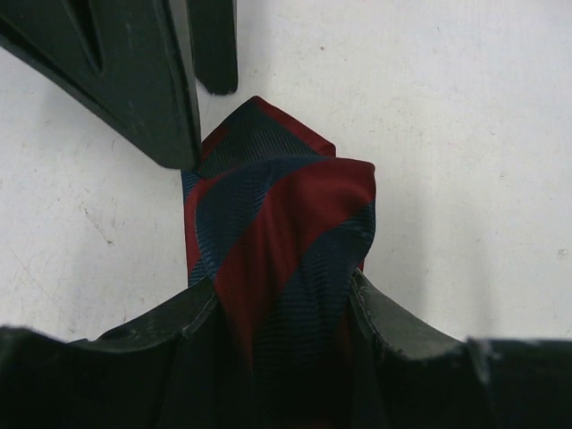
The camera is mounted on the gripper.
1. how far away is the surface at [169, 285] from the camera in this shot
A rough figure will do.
16 cm.
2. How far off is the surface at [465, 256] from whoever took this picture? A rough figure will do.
16 cm.
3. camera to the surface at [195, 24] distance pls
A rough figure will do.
17 cm.
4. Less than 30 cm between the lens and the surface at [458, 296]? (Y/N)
Y.
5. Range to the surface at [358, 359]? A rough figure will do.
8 cm.
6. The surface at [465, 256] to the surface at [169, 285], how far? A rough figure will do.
13 cm.
